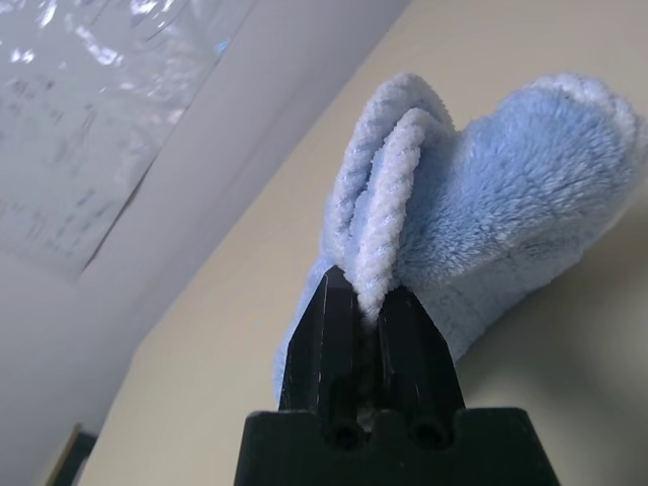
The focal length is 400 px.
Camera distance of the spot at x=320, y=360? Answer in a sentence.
Along the camera's viewing axis, the spot at x=320, y=360 is 8.1 cm out.
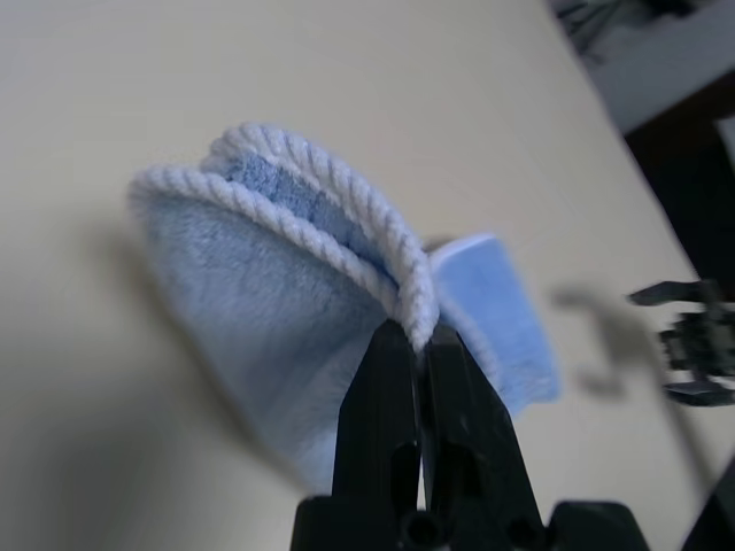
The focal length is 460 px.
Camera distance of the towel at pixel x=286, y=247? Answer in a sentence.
Along the camera's viewing axis, the towel at pixel x=286, y=247 is 12.6 cm out.
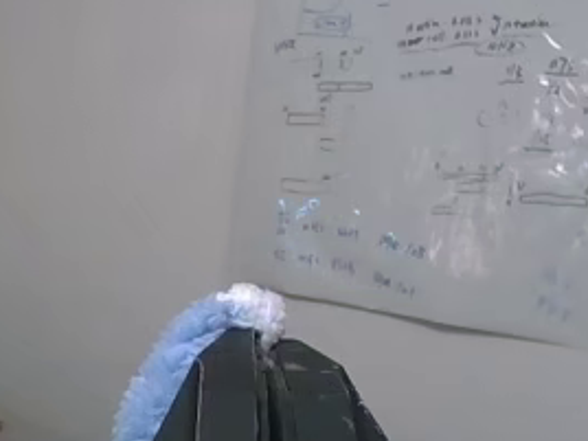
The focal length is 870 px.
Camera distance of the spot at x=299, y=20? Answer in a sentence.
Along the camera's viewing axis, the spot at x=299, y=20 is 127.7 cm out.
